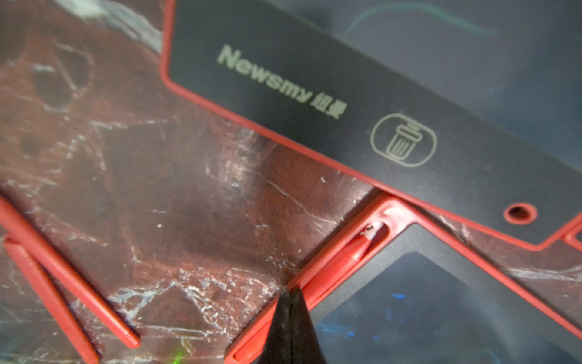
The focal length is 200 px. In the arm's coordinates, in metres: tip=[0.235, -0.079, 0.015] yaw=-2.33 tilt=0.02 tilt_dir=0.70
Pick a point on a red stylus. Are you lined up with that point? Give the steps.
Red stylus: pixel (63, 276)
Going straight down, the gripper lands at: (290, 286)
Offset right in the picture ≈ -0.112 m
Offset up in the picture ≈ 0.004 m
Picture right, in the arm's axes = (cos(yaw), sin(yaw)) = (cos(-2.33), sin(-2.33)) = (-0.688, -0.725)
Picture up, in the arm's axes = (-sin(yaw), cos(yaw)) = (0.725, -0.688)
Move = offset right * picture right + offset up * picture up = -0.112 * (-0.688, -0.725) + 0.004 * (0.725, -0.688) = (0.080, 0.078) m
Target = tip + move = (0.235, -0.079) + (0.080, 0.078) = (0.315, -0.001) m
Distance to move = sqrt(0.080^2 + 0.078^2) = 0.112 m
Lined up (within 0.02 m)? 0.112 >= 0.02, so no
